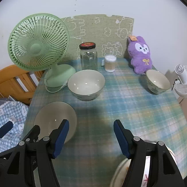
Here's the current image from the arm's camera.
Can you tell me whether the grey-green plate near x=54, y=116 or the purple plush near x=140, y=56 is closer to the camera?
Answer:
Closer: the grey-green plate
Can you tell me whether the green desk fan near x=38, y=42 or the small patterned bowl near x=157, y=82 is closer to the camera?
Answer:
Closer: the green desk fan
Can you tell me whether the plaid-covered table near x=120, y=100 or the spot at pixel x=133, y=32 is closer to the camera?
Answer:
Closer: the plaid-covered table near x=120, y=100
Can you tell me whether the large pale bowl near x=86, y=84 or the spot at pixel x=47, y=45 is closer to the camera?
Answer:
Closer: the spot at pixel x=47, y=45
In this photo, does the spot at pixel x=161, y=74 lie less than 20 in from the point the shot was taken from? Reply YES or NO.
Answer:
YES
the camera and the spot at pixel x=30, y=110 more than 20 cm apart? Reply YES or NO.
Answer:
YES
